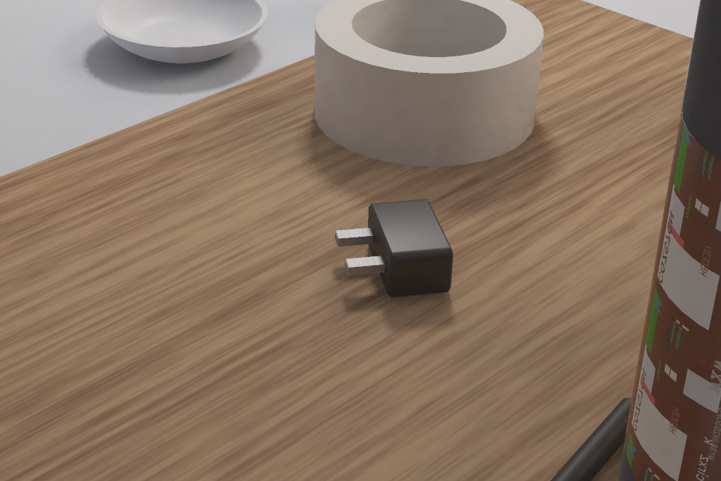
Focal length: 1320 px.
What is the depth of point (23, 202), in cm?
58.5
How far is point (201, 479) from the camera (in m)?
0.436
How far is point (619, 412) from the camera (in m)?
0.456
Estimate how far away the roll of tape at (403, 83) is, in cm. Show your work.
True span: about 10.8 cm
Edge pixels: (315, 83), (538, 83)
Apparent span = 538 - 315 = 223 px
Depth = focal length * true span / apparent span = 1320 * 10.8 / 223 = 63.9 cm
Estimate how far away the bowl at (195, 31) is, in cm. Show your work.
True span: about 8.1 cm
Edge pixels: (104, 31), (257, 31)
Apparent span = 257 - 104 = 153 px
Depth = focal length * true span / apparent span = 1320 * 8.1 / 153 = 69.9 cm
